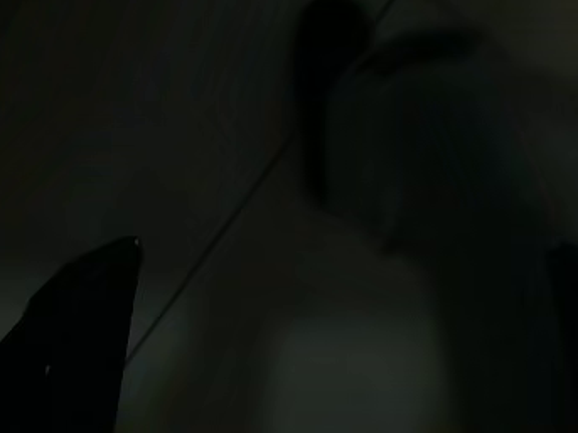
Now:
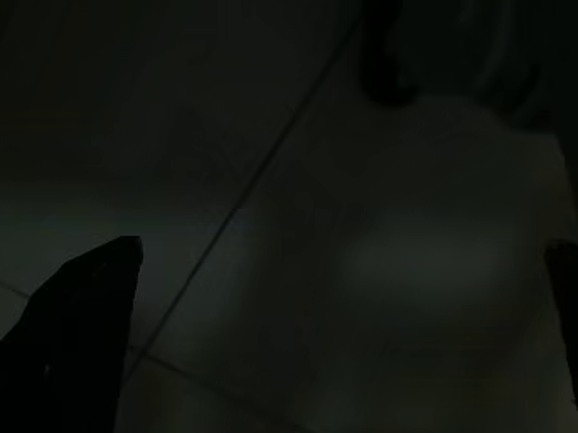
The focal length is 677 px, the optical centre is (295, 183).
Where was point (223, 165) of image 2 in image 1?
[163, 256]
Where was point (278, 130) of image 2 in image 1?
[218, 225]
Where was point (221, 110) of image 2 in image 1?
[164, 203]
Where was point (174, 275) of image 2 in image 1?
hidden
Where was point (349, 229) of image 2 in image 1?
[283, 322]
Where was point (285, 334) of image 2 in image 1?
[217, 422]
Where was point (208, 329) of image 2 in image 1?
[140, 414]
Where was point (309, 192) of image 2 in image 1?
[245, 285]
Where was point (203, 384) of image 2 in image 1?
out of view
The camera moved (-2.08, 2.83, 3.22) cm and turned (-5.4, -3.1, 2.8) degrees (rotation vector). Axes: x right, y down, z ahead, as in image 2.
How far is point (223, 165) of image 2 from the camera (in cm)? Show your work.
In image 1: (163, 256)
Lens distortion: small
Without the rotation = (163, 256) rotated by (5.4, 3.1, -2.8) degrees = (203, 197)
Disparity in y = 197 - 165 = 32 px
Pixels from centre = 197 - 183 = 14 px
Depth = (focal length * move down - pixels from centre * move ahead) / disparity = (677 * 2.83 - 14 * 3.22) / 32 = (1915.91 - 45.08) / 32 = 1870.83 / 32 = 58.5 cm
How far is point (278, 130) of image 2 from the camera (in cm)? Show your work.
In image 1: (218, 225)
Lens distortion: small
Without the rotation = (218, 225) rotated by (5.4, 3.1, -2.8) degrees = (256, 164)
Disparity in y = 164 - 130 = 34 px
Pixels from centre = 164 - 183 = -19 px
Depth = (focal length * move down - pixels from centre * move ahead) / disparity = (677 * 2.83 - (-19) * 3.22) / 34 = (1915.91 - (-61.18)) / 34 = 1977.09 / 34 = 58.1 cm
